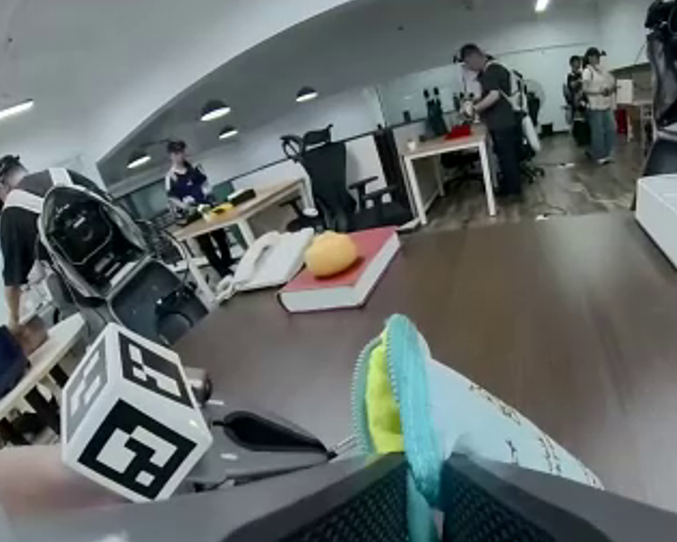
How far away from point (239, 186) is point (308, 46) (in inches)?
116.10

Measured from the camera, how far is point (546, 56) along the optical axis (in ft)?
14.45

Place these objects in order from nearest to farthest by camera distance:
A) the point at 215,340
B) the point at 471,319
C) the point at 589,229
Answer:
1. the point at 471,319
2. the point at 589,229
3. the point at 215,340

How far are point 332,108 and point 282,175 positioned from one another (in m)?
2.63

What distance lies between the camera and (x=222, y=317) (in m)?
0.77

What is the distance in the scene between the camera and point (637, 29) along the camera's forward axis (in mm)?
2845

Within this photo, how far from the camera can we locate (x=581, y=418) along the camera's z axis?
0.713 ft

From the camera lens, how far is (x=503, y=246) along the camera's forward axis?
585mm

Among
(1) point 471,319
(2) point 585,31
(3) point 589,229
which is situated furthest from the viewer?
(2) point 585,31

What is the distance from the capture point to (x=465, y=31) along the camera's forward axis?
15.016 ft

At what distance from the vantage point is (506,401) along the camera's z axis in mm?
276

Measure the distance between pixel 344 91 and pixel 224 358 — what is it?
549.6 centimetres

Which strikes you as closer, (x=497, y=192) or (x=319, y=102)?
(x=497, y=192)

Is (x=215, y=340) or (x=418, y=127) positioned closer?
(x=215, y=340)

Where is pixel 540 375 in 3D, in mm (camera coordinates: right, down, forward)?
(208, 110, 283)

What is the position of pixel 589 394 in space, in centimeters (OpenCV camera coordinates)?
(23.5, 11.9, 23.3)

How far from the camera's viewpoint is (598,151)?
3.39m

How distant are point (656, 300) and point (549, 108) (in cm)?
634.4

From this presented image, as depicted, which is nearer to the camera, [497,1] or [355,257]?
[355,257]

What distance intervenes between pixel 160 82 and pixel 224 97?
188.7cm

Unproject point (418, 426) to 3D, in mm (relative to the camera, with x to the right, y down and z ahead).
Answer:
(24, 51, 97)

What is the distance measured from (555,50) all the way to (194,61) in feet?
18.18

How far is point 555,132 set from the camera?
5.00 metres
